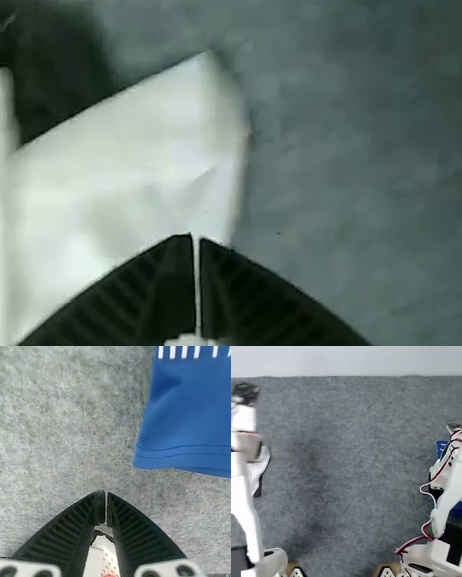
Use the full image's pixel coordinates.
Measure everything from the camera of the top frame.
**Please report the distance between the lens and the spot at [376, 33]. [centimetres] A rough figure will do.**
25

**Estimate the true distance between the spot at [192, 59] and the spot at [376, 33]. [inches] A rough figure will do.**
3

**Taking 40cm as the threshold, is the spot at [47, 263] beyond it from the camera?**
No.

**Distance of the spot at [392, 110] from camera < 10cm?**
No.

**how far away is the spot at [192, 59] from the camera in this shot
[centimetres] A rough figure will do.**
27

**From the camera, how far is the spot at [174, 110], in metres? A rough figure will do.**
0.26

